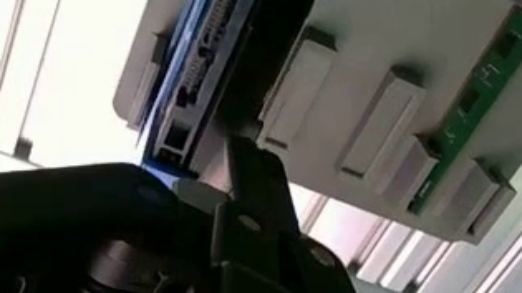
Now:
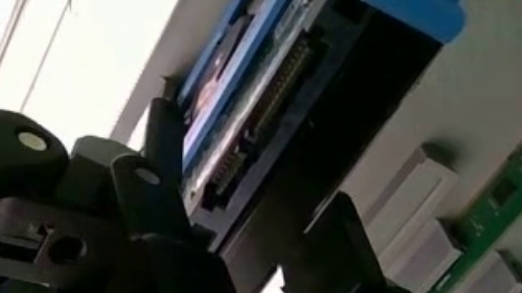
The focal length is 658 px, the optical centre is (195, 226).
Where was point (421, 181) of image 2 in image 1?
[394, 100]
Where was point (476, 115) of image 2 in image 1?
[436, 34]
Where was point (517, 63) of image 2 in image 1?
out of view
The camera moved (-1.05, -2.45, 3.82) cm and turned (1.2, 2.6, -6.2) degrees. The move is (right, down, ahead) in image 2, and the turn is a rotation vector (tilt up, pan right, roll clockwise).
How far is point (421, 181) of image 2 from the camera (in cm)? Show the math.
Same point in image 1: (394, 100)
Lens distortion: small
Corrected for the turn = (394, 100) rotated by (-1.2, -2.6, 6.2) degrees = (373, 136)
Shift in x = 373 - 421 = -48 px
Pixels from centre = 373 - 195 = 178 px
Depth = (focal length × move right - pixels from centre × move ahead) / shift = (658 × (-1.05) - 178 × 3.82) / (-48) = (-690.9 - 679.96) / (-48) = -1370.86 / (-48) = 28.6 cm
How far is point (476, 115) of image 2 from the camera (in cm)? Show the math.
Same point in image 1: (436, 34)
Lens distortion: small
Corrected for the turn = (436, 34) rotated by (-1.2, -2.6, 6.2) degrees = (420, 77)
Shift in x = 420 - 476 = -56 px
Pixels from centre = 420 - 195 = 225 px
Depth = (focal length × move right - pixels from centre × move ahead) / shift = (658 × (-1.05) - 225 × 3.82) / (-56) = (-690.9 - 859.5) / (-56) = -1550.4 / (-56) = 27.7 cm
